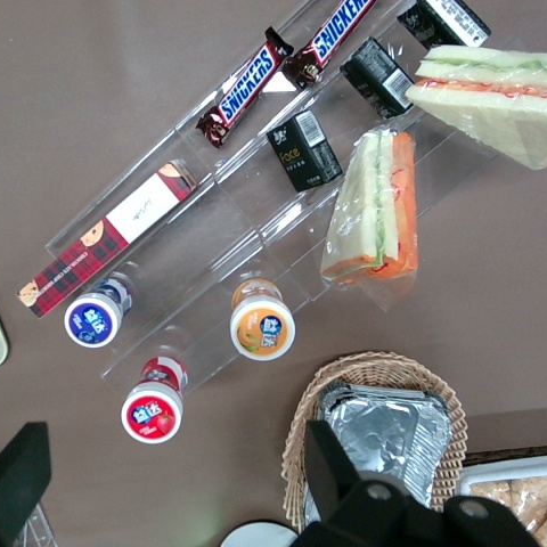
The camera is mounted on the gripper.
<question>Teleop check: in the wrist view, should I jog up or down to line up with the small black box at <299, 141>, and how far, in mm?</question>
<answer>up by 145</answer>
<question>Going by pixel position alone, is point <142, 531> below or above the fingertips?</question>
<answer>below</answer>
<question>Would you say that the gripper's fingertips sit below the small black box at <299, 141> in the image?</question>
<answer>yes</answer>
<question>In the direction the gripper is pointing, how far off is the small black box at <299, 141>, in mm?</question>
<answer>287</answer>
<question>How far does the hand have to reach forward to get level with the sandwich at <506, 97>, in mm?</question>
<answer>203</answer>
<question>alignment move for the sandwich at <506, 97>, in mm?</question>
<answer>right by 237, then up by 165</answer>
